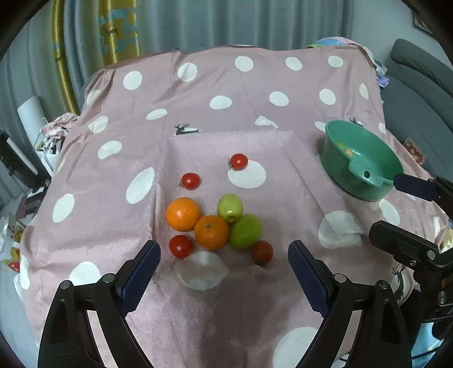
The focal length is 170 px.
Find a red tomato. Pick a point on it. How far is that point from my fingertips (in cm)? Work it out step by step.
Where the fingertips would meet: pixel (224, 238), depth: about 13.1 cm
Red tomato: pixel (180, 244), depth: about 19.9 cm
Ahead = object depth - fingertip depth = 19.9 - 13.1 = 6.8 cm
Right of the fingertips: about -5.4 cm
Down from the fingertips: about 2.7 cm
Straight-line distance = sqrt(ahead^2 + right^2 + down^2) = sqrt(6.8^2 + (-5.4)^2 + 2.7^2) = 9.1 cm
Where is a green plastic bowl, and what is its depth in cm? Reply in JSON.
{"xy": [359, 175], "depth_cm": 21.1}
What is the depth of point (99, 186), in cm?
28.0
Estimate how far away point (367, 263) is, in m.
0.174
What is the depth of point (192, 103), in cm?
49.9
